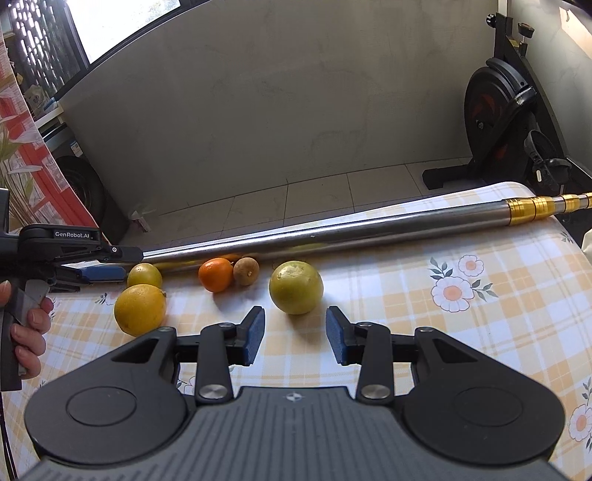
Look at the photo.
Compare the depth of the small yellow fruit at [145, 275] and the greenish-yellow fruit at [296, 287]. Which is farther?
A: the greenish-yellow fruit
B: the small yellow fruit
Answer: B
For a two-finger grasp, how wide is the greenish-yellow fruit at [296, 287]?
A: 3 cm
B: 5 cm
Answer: B
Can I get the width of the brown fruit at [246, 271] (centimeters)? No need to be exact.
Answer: 3 cm
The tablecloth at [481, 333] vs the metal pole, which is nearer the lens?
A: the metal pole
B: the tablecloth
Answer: B
